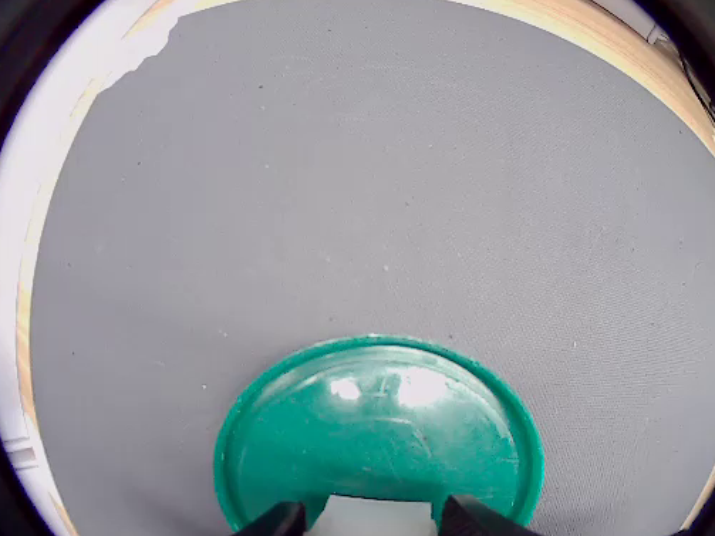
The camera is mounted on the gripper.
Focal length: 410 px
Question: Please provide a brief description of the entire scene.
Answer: The photo shows a mostly bare grey surface with small specks scattered across it. A shiny green object rests near the bottom, partly covered by a pale shape with dark parts on either side. A light-coloured border runs around parts of the surface.

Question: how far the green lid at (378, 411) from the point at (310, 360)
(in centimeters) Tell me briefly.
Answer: It comes to 2.0 cm.

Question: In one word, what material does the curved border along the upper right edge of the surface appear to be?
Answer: Wood

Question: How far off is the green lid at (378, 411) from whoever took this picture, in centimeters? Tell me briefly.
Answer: The depth is 8.8 cm.

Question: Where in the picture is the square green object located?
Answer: The green object is round rather than square, and it is at the bottom centre.

